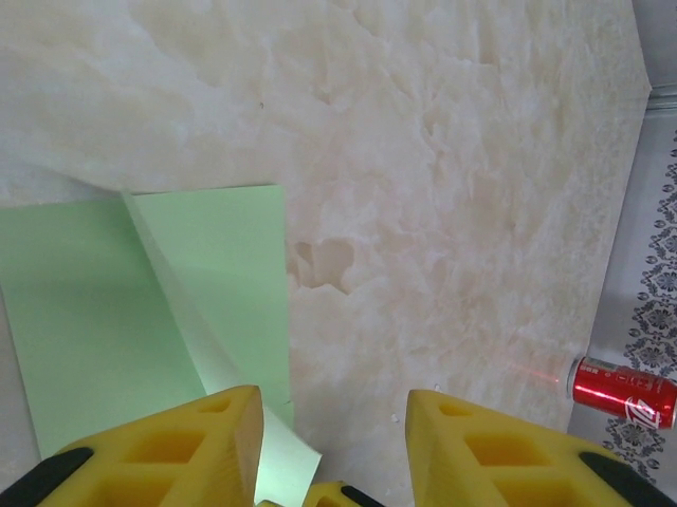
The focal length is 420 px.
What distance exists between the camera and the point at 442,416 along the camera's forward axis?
7.6 cm

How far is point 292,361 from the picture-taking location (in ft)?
0.652

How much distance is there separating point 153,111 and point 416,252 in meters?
0.170

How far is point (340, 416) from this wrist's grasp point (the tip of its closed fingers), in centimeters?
14.7

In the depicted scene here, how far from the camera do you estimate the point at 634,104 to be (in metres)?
0.594

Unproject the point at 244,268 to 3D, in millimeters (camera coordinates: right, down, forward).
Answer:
(-36, 5, 172)

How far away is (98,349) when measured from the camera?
0.136 m

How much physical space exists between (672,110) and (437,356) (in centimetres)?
69.7

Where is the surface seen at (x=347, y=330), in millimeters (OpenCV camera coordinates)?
(9, 39, 223)

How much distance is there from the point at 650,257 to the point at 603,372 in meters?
0.239

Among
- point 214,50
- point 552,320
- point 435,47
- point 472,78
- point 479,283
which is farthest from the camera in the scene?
point 552,320

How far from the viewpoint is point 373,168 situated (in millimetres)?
218

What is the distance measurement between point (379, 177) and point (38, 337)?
0.540ft

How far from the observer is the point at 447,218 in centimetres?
27.8

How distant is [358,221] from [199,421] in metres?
0.155

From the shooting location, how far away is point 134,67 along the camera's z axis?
13.1 centimetres

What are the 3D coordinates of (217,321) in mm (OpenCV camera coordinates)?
(-46, 26, 167)

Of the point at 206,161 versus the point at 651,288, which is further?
the point at 651,288

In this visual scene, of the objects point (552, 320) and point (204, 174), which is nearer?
point (204, 174)

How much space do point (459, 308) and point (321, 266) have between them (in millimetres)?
151

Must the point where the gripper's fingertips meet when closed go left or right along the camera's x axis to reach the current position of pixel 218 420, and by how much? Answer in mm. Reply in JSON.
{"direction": "left", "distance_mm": 21}

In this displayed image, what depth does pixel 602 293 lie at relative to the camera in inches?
26.93

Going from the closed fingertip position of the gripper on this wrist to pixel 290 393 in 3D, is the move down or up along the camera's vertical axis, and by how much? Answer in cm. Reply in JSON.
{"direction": "down", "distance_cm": 3.2}

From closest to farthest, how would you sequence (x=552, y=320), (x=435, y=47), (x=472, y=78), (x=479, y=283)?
(x=435, y=47) < (x=472, y=78) < (x=479, y=283) < (x=552, y=320)

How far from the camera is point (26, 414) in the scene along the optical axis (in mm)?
125

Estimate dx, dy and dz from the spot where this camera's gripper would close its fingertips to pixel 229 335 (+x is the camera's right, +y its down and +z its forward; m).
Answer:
(-0.043, -0.002, 0.078)

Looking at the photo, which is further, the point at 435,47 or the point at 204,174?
the point at 435,47
